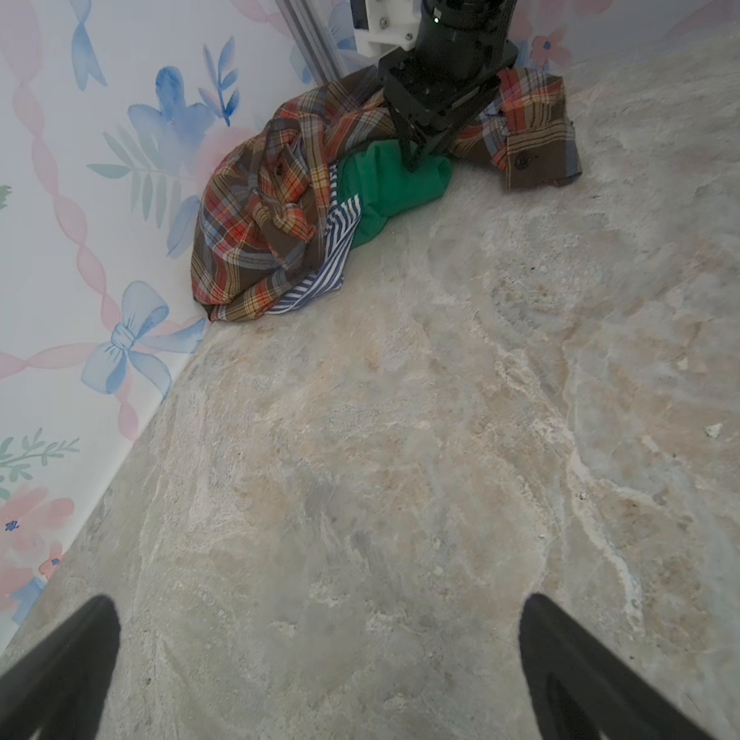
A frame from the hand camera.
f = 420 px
| horizontal and vertical gripper correction for the cloth at pixel (391,189) (centimeters; use signs: + is left and down) | (-8.2, -5.7) |
| forward TCP travel left to the cloth at pixel (391,189) (centimeters) | 41.5 |
